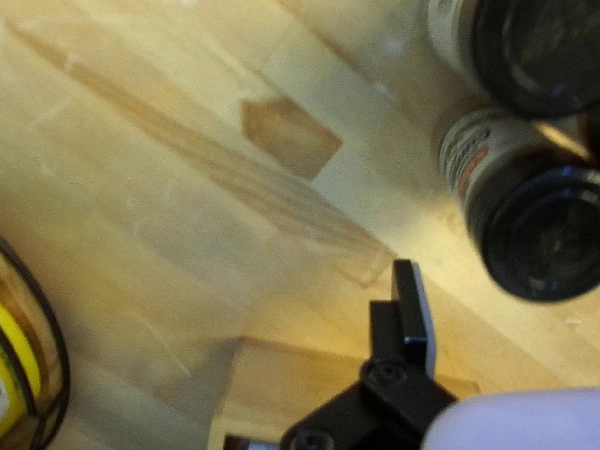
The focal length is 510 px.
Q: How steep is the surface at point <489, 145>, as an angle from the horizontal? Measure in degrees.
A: 90 deg
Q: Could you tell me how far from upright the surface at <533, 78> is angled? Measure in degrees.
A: 85 deg
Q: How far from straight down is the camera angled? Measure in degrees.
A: 24 deg
